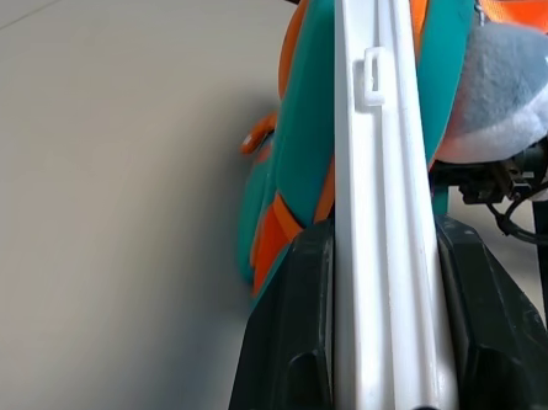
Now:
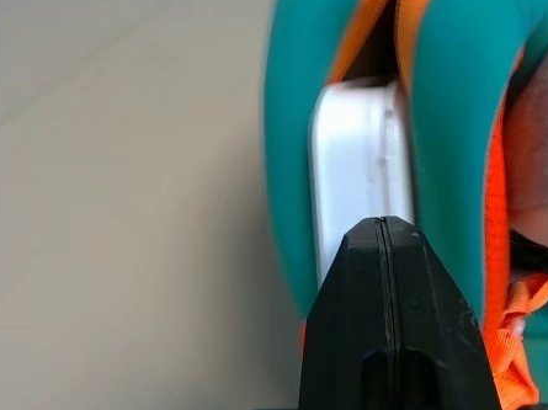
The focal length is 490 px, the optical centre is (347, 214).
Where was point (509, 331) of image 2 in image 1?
hidden
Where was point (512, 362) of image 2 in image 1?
hidden
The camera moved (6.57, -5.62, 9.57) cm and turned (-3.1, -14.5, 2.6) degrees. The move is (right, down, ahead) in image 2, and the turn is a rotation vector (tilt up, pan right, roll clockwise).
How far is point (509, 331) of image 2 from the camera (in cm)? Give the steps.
Same point in image 1: hidden, so can't triangulate
Depth by eye ≈ 20.5 cm
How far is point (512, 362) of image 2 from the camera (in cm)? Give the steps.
Same point in image 1: hidden, so can't triangulate
Depth by eye ≈ 21.1 cm
